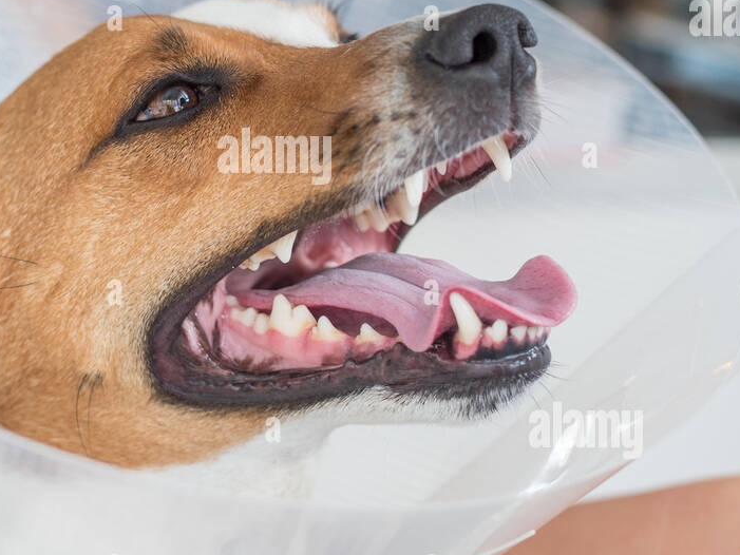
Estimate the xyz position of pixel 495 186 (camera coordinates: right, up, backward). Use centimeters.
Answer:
(5, 3, -45)

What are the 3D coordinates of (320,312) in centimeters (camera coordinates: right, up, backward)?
(-2, -1, -40)

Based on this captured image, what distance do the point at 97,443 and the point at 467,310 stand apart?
0.16m

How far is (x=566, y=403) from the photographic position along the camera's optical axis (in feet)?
1.39

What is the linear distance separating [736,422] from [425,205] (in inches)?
27.3

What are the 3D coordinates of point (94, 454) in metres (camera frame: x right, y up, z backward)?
(-0.11, -0.07, -0.46)

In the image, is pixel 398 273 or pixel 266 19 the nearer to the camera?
pixel 398 273

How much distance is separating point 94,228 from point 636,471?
2.01 feet

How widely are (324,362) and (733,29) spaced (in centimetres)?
158

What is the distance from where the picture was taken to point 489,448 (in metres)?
0.44

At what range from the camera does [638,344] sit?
17.6 inches

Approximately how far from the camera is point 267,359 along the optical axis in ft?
1.34

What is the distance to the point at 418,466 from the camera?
1.50 feet

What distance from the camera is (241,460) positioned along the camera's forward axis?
0.45 metres

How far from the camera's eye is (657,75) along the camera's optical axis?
2.03 m

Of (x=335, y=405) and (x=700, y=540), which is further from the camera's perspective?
(x=700, y=540)

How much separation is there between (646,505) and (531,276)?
333mm

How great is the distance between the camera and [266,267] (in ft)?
1.44

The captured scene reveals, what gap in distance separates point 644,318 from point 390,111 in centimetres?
13

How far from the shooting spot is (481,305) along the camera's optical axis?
1.34ft

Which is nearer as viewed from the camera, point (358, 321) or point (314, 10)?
point (358, 321)

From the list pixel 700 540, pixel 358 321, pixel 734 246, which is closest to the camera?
pixel 358 321

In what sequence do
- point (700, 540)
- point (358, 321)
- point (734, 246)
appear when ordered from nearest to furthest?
point (358, 321) → point (734, 246) → point (700, 540)
